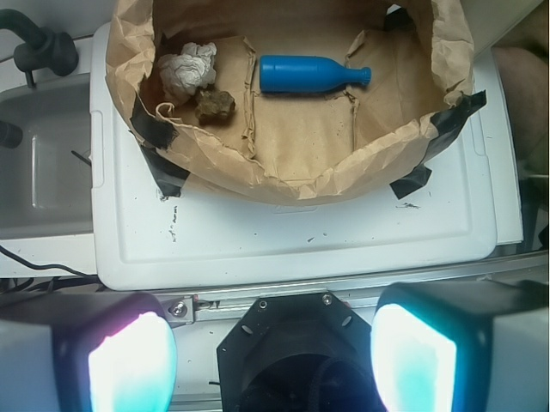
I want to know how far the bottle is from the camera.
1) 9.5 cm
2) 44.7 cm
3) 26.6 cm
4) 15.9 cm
3) 26.6 cm
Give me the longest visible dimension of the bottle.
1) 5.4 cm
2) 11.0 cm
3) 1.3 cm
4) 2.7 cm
2) 11.0 cm
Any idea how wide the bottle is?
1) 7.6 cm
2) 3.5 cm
2) 3.5 cm
